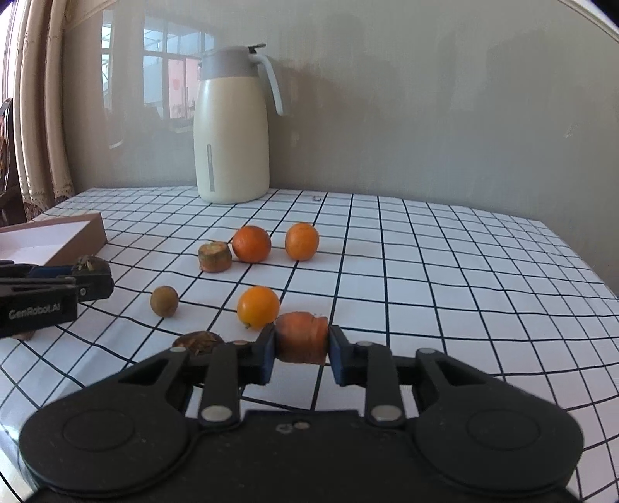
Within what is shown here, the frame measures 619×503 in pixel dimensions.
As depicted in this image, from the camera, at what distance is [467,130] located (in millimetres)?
432

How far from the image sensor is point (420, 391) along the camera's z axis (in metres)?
0.078

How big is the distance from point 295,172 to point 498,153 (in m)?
0.411

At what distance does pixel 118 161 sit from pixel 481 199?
0.857m

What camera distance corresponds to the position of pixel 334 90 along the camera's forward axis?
1.487ft

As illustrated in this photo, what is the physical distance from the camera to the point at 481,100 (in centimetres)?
39.5

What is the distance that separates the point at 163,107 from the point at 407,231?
56.6 centimetres

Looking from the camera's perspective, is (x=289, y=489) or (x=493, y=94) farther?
(x=493, y=94)

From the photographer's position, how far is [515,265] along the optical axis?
0.306 meters

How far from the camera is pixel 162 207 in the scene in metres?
0.472

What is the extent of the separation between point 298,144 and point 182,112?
0.894 ft

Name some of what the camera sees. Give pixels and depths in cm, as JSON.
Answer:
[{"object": "short orange carrot chunk", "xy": [303, 337], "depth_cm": 12.5}, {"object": "white black-grid worktop", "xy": [426, 271], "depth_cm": 29.9}, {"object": "small brown round fruit", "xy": [165, 301], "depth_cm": 22.0}]

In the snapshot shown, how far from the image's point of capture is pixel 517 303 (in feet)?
0.791

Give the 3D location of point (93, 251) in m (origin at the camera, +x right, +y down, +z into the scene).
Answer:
(-0.284, -0.016, 0.318)

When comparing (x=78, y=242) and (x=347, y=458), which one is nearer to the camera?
(x=347, y=458)

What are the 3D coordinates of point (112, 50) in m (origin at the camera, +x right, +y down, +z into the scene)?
(-0.485, -0.544, 0.458)

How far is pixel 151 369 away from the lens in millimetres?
76

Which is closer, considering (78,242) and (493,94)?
(78,242)
